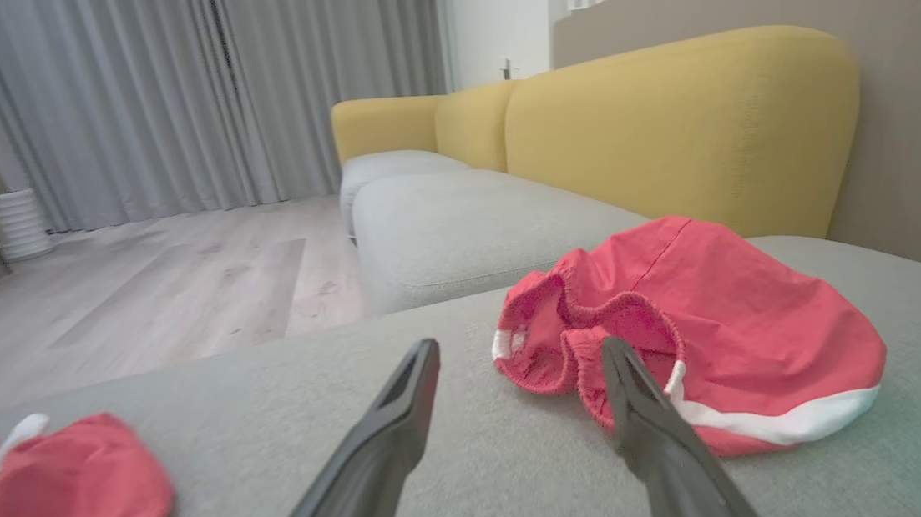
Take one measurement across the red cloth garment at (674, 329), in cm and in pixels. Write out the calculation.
Physical size ≈ 22.8 cm
Endpoints: (508, 292), (880, 376)
Apparent size = √((880 - 508)² + (376 - 292)²) = 381 px
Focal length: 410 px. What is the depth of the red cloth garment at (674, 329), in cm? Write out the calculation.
Distance from the camera = focal length · physical size / apparent size = 410 · 22.8 / 381 = 24.5 cm
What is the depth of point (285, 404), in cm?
27.8
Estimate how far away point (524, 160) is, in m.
1.475
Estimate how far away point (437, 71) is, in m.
3.299
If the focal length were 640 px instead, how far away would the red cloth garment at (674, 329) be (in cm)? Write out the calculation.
Distance from the camera = focal length · physical size / apparent size = 640 · 22.8 / 381 = 38.3 cm
